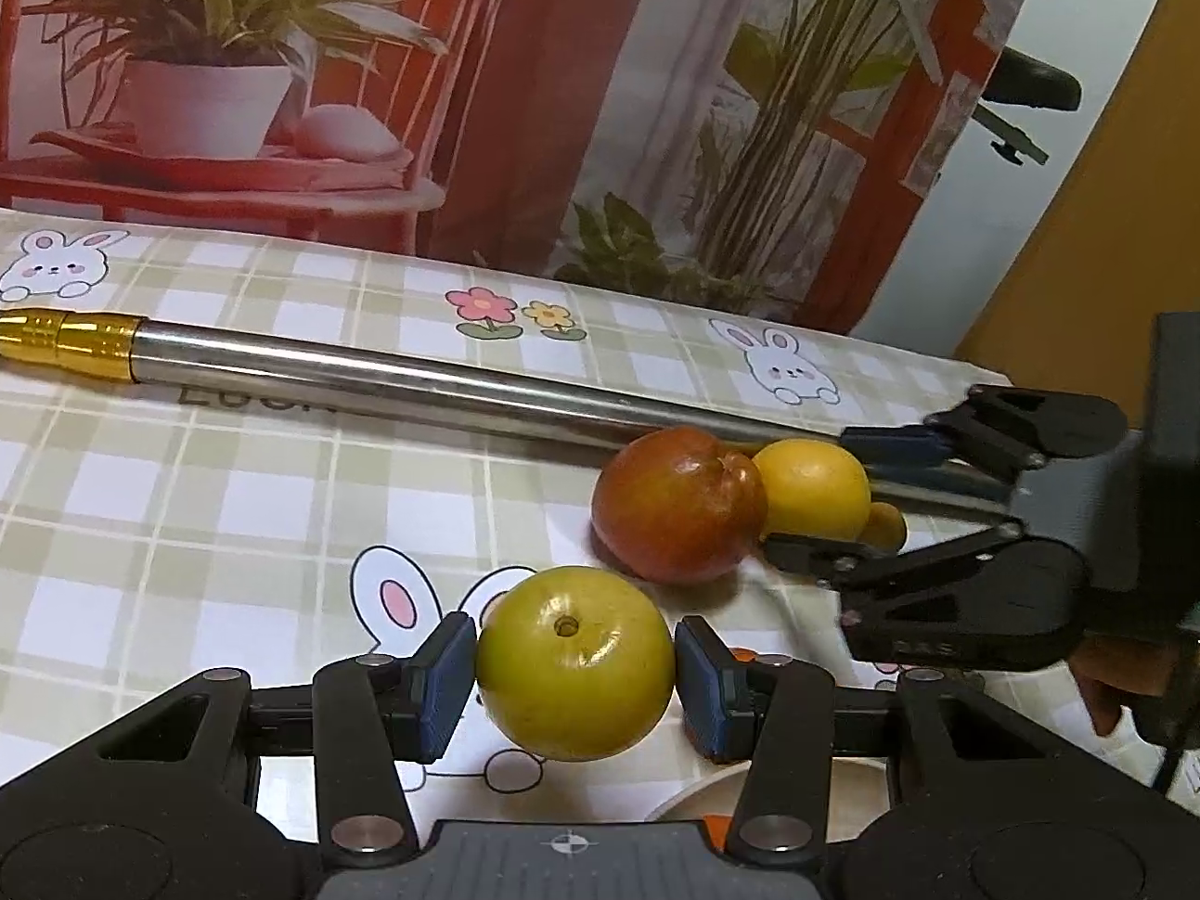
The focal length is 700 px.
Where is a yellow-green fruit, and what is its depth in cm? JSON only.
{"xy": [576, 668], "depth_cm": 13.5}
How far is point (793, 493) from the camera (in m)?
0.29
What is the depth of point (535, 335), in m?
0.38
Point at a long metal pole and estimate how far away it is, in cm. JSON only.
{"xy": [122, 349], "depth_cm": 24.7}
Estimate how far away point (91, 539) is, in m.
0.21
